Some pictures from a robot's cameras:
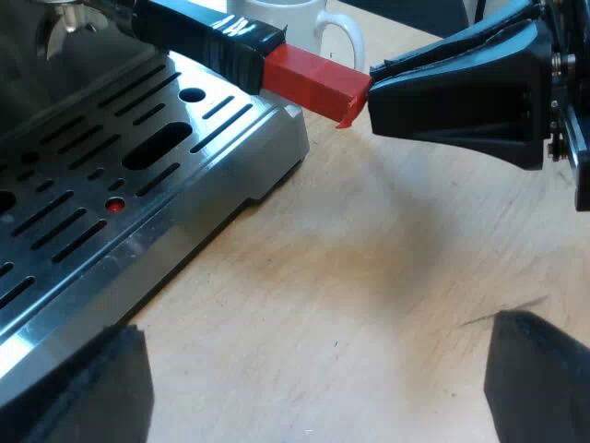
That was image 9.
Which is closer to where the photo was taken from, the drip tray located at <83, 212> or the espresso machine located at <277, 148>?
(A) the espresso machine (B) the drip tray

(B)

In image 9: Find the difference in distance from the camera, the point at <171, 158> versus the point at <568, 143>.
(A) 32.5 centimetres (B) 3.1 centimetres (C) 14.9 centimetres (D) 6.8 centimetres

(C)

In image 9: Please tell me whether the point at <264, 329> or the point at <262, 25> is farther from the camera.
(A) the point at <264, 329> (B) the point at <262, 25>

(A)

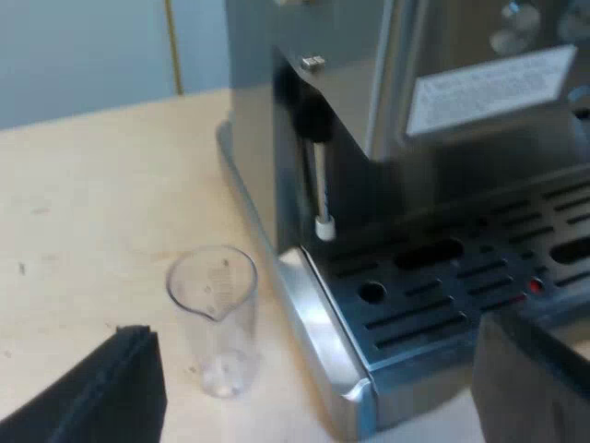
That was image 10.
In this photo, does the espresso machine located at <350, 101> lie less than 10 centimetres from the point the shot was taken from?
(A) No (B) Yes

(A)

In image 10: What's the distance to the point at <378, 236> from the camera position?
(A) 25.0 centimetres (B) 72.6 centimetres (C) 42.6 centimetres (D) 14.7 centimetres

(C)

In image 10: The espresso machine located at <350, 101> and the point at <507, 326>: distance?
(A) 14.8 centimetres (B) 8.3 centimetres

(A)

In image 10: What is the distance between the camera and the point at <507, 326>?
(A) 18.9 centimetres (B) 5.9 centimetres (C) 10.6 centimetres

(C)

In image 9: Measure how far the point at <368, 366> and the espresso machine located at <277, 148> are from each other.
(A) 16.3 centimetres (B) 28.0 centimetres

(A)

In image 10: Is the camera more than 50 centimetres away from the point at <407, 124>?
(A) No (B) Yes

(A)

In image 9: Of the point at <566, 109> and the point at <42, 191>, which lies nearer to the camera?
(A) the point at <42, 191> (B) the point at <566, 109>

(B)

